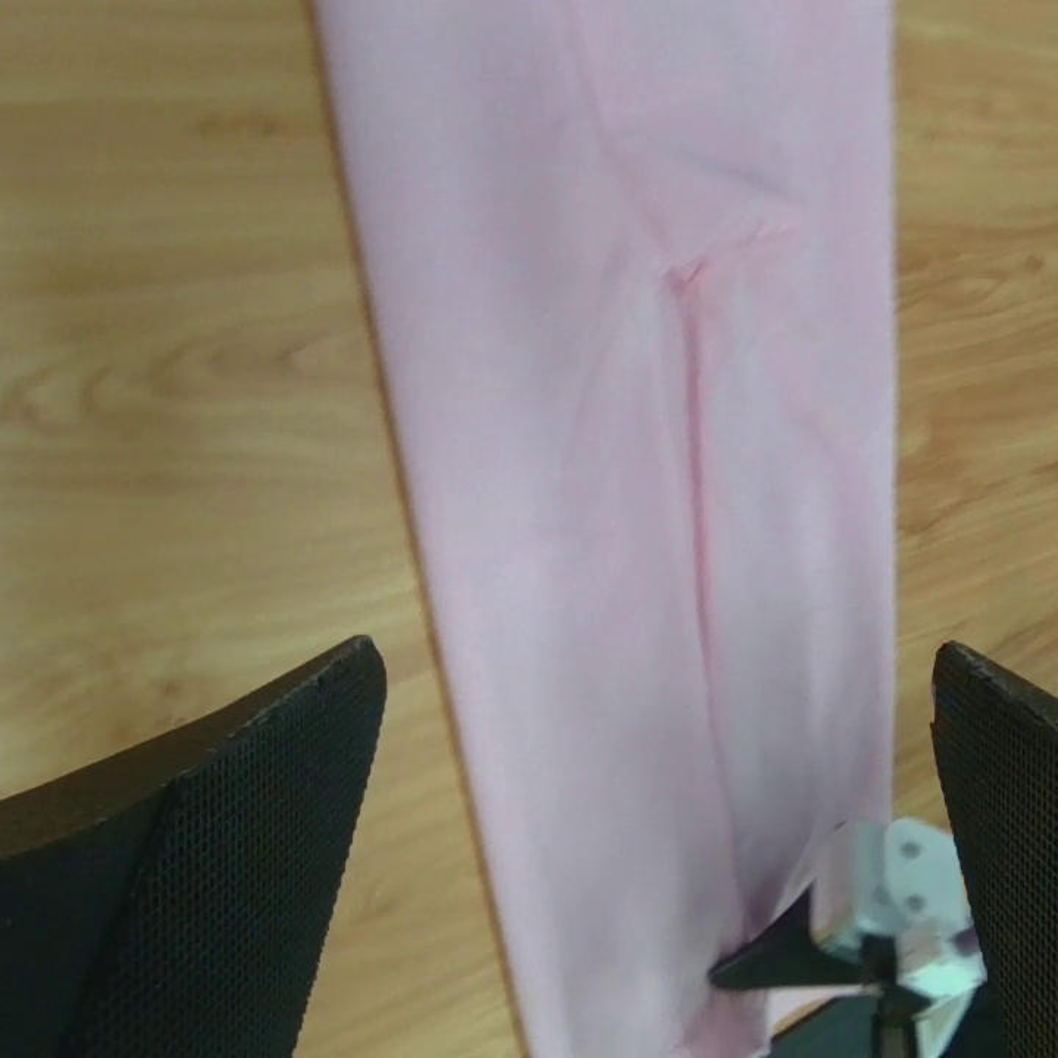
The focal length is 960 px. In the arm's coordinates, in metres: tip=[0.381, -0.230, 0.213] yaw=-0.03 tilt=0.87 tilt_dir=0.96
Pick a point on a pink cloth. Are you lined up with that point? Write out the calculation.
Pink cloth: at (617, 152)
Going straight down, the gripper lands at: (329, 503)
Error right in the picture ≈ 0.106 m
Error up in the picture ≈ 0.121 m
Picture right, in the arm's axes = (cos(yaw), sin(yaw)) = (cos(-0.03), sin(-0.03)) = (1.000, -0.030)
Picture up, in the arm's axes = (-sin(yaw), cos(yaw)) = (0.030, 1.000)
Move = error right × picture right + error up × picture up = 0.106 × (1.000, -0.030) + 0.121 × (0.030, 1.000) = (0.110, 0.118) m
Target = tip + move = (0.381, -0.230) + (0.110, 0.118) = (0.491, -0.112) m
Distance to move = √(0.110² + 0.118²) = 0.161 m
Lined up (within 0.02 m)? 0.161 ≥ 0.02, so no
